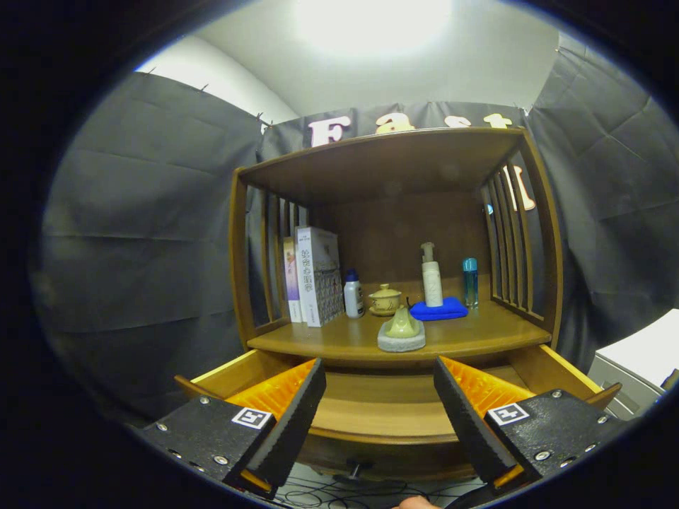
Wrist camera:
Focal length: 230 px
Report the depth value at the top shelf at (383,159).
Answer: Approximately 40.7 cm
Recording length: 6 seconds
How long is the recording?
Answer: 6 seconds
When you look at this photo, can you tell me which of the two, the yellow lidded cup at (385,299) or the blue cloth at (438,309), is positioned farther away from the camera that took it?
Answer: The yellow lidded cup
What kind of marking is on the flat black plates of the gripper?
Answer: Each plate has a square black-and-white marker printed on it.
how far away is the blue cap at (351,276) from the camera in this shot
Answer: Approximately 55.5 cm
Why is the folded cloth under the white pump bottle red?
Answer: The folded cloth under the white pump bottle is blue, not red.
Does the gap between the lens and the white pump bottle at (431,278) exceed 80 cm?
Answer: Nope
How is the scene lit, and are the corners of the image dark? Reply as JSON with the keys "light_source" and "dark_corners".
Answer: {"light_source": "bright light overhead", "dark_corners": true}
